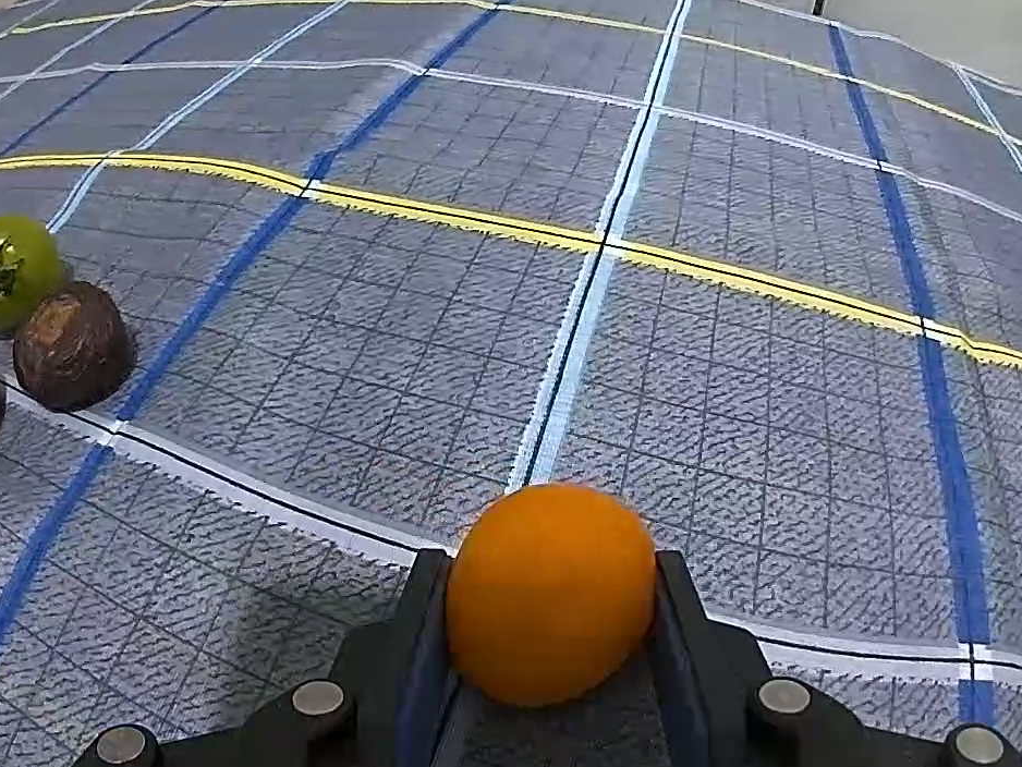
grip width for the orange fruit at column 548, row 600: 33 millimetres
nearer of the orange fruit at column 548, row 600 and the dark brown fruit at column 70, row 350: The orange fruit
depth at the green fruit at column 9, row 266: 148 millimetres
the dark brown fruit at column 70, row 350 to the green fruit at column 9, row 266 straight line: 47 millimetres
